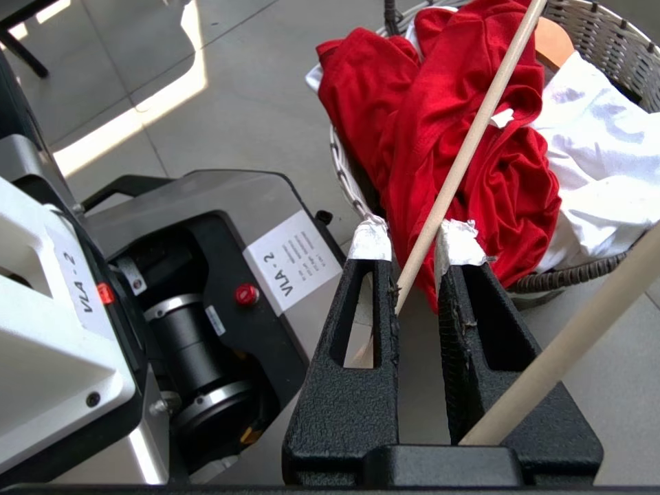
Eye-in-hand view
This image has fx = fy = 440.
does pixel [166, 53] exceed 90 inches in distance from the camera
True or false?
False.
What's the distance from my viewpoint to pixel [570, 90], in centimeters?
42.7
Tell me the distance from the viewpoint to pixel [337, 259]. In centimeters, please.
56.4
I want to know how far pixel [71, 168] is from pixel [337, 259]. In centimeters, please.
81.7
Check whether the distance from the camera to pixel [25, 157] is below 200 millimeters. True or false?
False.
